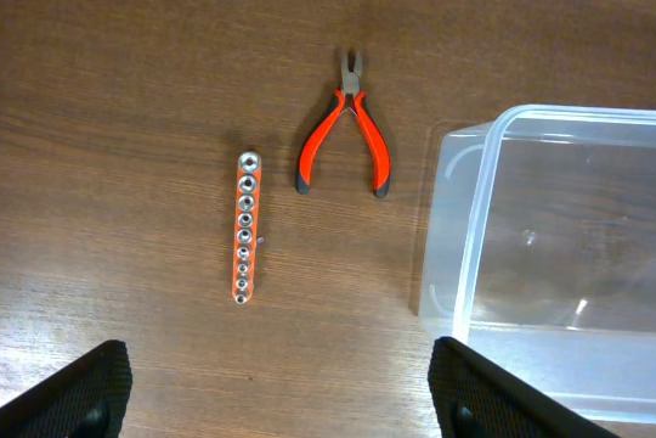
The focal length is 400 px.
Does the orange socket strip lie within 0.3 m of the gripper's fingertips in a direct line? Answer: Yes
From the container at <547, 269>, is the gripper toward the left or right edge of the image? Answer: Left
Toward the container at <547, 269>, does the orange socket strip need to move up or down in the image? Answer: Down
